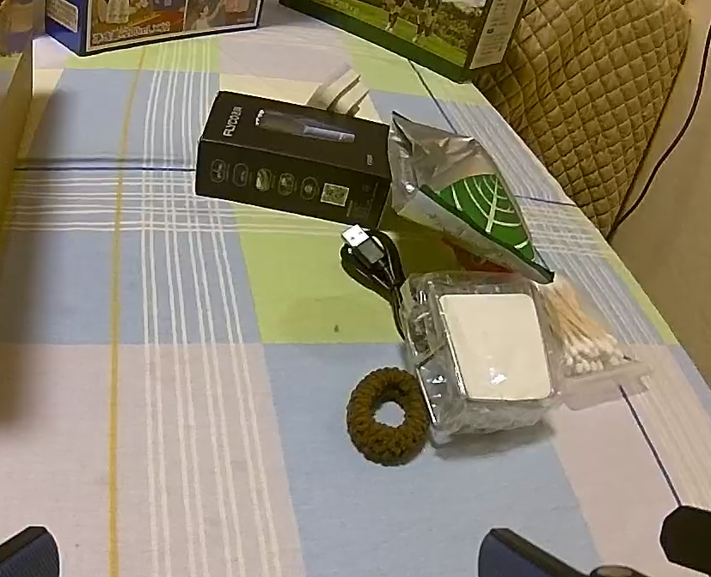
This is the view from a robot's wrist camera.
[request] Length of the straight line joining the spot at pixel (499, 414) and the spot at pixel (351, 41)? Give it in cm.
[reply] 56.8 centimeters
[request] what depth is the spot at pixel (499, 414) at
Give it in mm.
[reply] 298 millimeters
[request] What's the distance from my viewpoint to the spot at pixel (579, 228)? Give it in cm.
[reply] 52.9 centimeters
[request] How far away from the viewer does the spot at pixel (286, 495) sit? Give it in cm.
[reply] 26.5 centimeters
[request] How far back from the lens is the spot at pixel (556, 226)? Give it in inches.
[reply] 20.4 inches
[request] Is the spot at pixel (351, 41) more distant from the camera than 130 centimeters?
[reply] no
